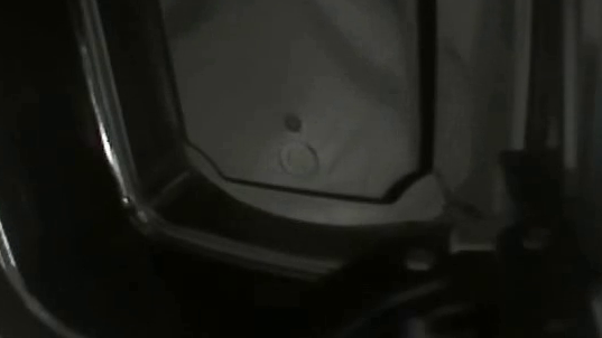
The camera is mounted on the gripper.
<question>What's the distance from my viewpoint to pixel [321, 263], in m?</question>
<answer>I'd estimate 0.210 metres.</answer>
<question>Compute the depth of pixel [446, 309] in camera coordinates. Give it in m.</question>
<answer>0.119 metres.</answer>
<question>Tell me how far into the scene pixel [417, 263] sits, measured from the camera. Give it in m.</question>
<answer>I'd say 0.119 metres.</answer>
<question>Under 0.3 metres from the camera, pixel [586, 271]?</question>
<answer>yes</answer>
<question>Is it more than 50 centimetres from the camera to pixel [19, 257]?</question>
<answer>no</answer>
